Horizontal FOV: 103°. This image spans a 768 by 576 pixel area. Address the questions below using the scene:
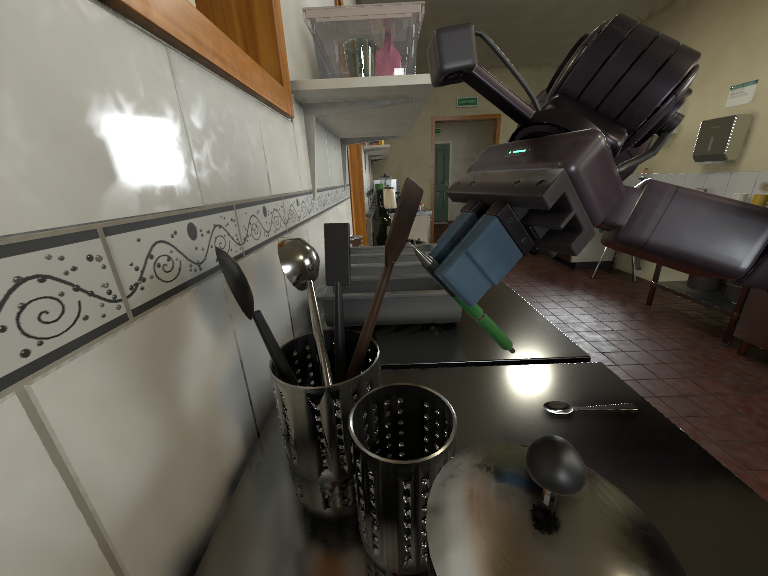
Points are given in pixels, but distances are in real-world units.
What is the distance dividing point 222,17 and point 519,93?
5.524 meters

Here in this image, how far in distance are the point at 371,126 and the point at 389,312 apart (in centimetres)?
76.0

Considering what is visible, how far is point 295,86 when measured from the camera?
61.6 centimetres

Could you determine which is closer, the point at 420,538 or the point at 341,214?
the point at 420,538

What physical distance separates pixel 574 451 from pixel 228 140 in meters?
0.441

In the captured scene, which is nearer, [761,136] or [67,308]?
[67,308]

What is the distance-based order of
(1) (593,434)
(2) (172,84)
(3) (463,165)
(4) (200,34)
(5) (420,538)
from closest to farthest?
1. (5) (420,538)
2. (2) (172,84)
3. (4) (200,34)
4. (1) (593,434)
5. (3) (463,165)

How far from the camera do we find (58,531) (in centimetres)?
16.9

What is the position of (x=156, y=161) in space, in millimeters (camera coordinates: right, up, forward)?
(-189, 105, 253)

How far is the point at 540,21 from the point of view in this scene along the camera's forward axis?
10.731 ft

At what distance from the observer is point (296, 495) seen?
1.087ft

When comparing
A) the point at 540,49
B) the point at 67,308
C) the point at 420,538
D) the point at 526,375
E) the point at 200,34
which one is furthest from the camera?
the point at 540,49

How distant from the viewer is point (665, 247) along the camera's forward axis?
1.504ft

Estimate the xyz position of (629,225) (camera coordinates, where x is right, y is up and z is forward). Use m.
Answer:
(0.383, 0.098, 0.474)

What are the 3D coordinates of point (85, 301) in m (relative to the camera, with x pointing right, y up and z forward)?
(-0.186, -0.008, 0.189)

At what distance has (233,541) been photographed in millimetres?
291

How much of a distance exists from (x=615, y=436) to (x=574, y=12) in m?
4.392

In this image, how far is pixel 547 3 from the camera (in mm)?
2926

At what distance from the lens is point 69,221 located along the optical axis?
0.595 ft

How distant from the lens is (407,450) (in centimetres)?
32.9

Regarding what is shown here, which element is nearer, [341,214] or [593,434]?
[593,434]

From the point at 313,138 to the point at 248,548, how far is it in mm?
770

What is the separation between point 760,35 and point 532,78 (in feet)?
9.133
